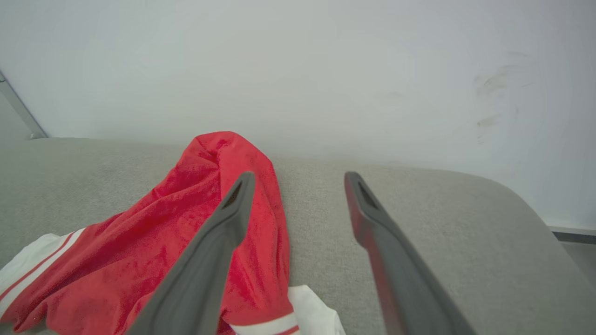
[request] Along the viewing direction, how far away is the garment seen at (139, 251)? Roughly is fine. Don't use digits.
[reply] Two hundred forty-nine millimetres.
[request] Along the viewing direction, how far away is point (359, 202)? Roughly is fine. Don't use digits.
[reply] Eighty-eight millimetres.
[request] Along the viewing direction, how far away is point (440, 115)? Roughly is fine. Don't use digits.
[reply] Four hundred ninety-nine millimetres.
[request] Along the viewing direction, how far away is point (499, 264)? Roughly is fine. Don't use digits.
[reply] Two hundred forty-seven millimetres.
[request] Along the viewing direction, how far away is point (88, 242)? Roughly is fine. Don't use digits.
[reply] Two hundred forty-four millimetres.
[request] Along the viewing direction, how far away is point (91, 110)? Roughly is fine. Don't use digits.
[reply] Six hundred eighty-two millimetres.
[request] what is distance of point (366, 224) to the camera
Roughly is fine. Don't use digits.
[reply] Eighty-two millimetres.
